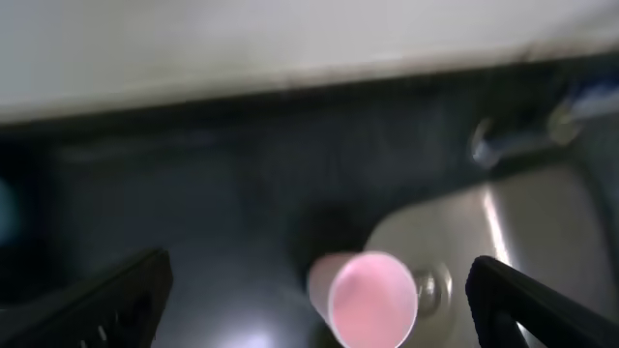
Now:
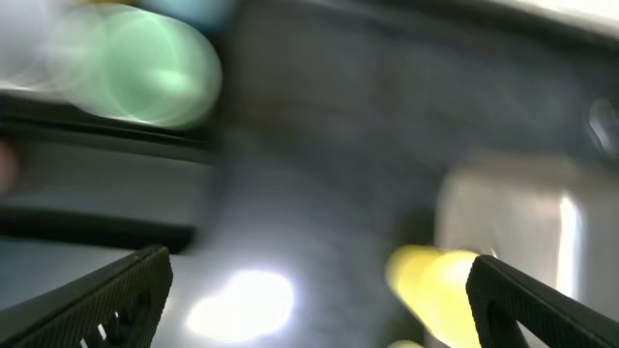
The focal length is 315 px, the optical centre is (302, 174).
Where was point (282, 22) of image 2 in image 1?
[144, 187]
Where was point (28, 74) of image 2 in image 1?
out of view
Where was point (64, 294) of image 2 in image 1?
on the gripper
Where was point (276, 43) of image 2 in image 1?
[144, 211]
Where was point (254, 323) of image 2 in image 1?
out of view
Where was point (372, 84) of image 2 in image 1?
[261, 211]
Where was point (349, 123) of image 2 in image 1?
[249, 261]
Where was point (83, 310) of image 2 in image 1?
on the gripper
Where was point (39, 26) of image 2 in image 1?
out of view
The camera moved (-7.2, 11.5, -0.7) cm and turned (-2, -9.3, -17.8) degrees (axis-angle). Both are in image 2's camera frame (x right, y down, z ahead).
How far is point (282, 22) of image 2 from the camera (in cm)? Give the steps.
Match in image 1: (144, 187)
Lens distortion: small
Without the rotation = (144, 187) rotated by (2, 9.3, 17.8) degrees = (208, 137)
Parallax in y = 137 − 22 = 115 px
Pixels from centre = 137 − 174 = -37 px
Depth = (focal length × move down − pixels from centre × move ahead) ÷ parallax = (315 × 11.5 − (-37) × (-0.7)) ÷ 115 = (3622.5 − 25.9) ÷ 115 = 3596.6 ÷ 115 = 31.3 cm
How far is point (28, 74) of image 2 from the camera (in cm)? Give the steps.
Match in image 1: out of view, so can't triangulate
Depth by eye ≈ 25.9 cm
